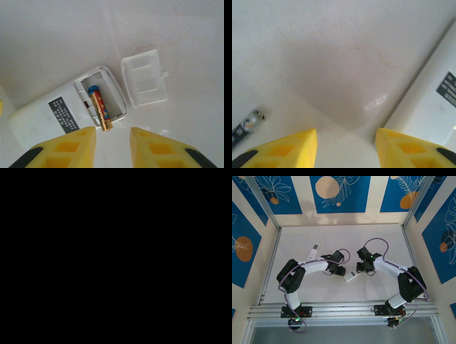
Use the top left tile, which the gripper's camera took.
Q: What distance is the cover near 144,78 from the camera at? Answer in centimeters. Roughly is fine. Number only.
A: 13
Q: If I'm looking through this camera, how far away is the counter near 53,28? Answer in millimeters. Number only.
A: 137
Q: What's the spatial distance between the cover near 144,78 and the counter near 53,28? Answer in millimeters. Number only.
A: 103
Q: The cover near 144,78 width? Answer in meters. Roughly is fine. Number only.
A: 0.04
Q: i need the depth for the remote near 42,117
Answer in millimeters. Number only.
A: 141
